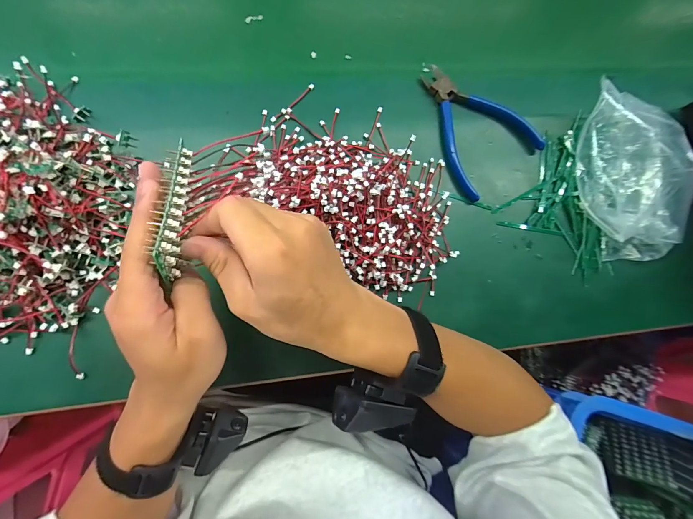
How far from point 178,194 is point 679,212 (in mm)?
482

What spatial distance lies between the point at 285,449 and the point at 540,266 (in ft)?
1.11

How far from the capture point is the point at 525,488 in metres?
0.24

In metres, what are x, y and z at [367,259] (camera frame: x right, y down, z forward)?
(0.019, 0.000, 0.307)

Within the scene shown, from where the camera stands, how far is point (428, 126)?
0.36 metres

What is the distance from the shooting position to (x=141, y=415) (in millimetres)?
222

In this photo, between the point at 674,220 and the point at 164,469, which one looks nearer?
the point at 164,469

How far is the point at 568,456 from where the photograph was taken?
25.6cm

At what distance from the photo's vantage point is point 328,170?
0.31 meters

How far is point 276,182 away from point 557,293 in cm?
31.8

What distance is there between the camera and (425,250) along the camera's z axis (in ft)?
1.08

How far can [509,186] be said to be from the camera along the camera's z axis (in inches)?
14.28

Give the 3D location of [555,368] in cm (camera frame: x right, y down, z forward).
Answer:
(44.4, 23.1, 69.6)

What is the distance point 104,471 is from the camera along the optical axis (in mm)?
233

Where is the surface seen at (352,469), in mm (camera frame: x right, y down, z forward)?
(6, 204, 318)

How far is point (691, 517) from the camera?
22.08 inches

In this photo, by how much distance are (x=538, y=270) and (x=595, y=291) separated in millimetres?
68

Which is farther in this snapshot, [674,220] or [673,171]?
[674,220]

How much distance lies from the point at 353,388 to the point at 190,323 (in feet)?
0.42

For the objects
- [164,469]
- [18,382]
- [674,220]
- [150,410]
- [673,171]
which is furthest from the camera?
[674,220]

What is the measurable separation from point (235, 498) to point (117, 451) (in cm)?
14.7

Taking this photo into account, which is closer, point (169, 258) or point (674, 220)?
point (169, 258)

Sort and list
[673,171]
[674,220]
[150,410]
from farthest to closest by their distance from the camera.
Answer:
[674,220]
[673,171]
[150,410]
